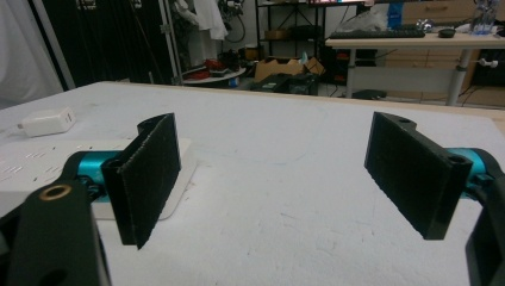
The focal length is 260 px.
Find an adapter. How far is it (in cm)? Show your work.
Pixel: (48, 122)
Opposite edges: (45, 109), (48, 134)
Apparent span = sqrt((48 - 45)**2 + (134 - 109)**2) = 25 px
Actual span ~ 3.8 cm
Distance from the camera = focal length * actual span / apparent span = 260 * 3.8 / 25 = 39.5 cm
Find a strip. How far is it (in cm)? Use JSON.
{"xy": [36, 163], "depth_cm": 24.1}
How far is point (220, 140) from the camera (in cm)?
32.3
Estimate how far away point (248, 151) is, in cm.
29.2
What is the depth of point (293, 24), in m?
3.130
